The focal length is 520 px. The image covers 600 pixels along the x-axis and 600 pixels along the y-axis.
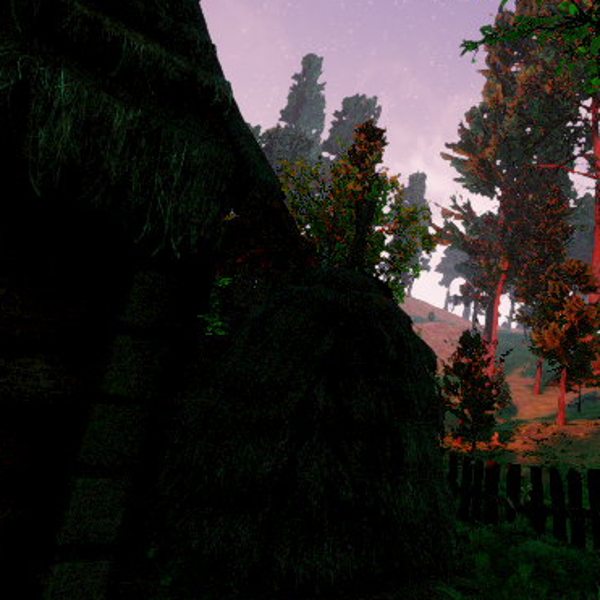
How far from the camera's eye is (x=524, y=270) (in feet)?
195

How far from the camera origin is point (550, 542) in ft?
22.9

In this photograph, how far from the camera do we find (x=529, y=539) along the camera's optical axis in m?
7.37

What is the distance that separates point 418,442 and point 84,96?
13.0 ft

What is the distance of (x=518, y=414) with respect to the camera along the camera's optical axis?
50.3 m

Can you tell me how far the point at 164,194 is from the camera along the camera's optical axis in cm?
296

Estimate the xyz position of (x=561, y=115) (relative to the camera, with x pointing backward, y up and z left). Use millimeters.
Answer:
(-61412, 23905, -33946)

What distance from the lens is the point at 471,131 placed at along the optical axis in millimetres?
72714

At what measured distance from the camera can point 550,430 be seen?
3219 centimetres

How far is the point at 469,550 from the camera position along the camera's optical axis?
6926 millimetres

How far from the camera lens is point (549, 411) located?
162ft

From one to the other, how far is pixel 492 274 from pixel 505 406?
758 inches

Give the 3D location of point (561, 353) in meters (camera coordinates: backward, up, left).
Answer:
(-32.18, -3.42, -17.21)

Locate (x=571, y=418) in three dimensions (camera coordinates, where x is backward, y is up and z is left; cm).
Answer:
(-3731, -879, -2055)
